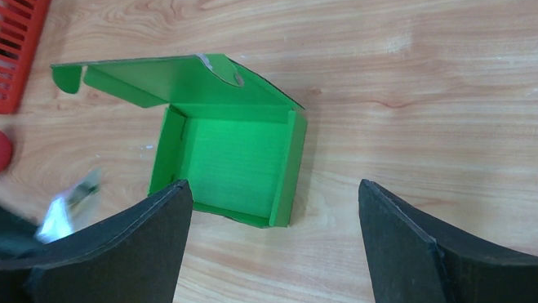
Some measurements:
left or right from the gripper to the box near <230, 146>	Left.
sensor-to-box near <230, 146> distance	0.29 metres.
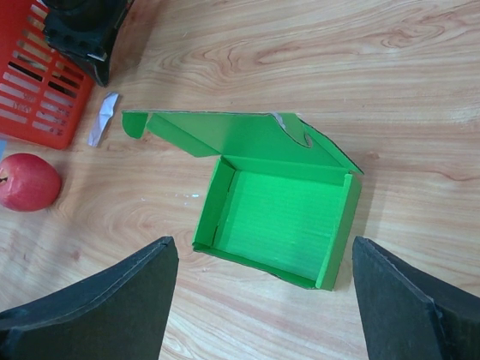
left or right from the gripper to the box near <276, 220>	Right.
sensor-to-box distance	0.30 metres.
